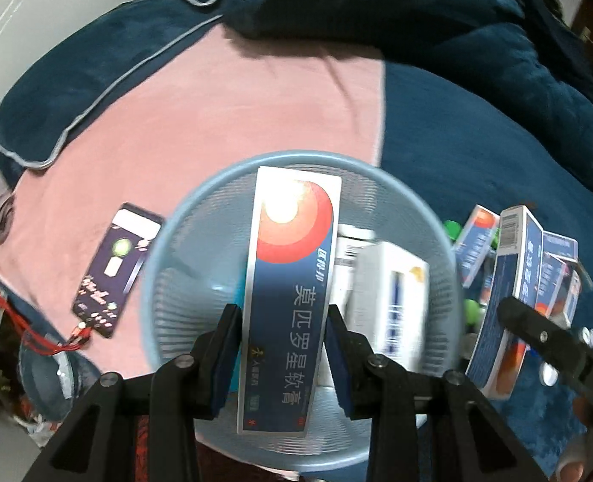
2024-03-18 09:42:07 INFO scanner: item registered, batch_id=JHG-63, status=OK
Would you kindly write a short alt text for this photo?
A black gripper holds a blue and white carton with an orange circular design above a round plastic basket.

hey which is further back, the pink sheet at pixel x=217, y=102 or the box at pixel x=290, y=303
the pink sheet

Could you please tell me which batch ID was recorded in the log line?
JHG-63

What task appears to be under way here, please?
Sorting medicine boxes into a basket

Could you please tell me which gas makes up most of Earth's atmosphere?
Nitrogen

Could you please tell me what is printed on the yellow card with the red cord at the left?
The card with the red cord is actually dark purple rather than yellow, with light lettering on it.

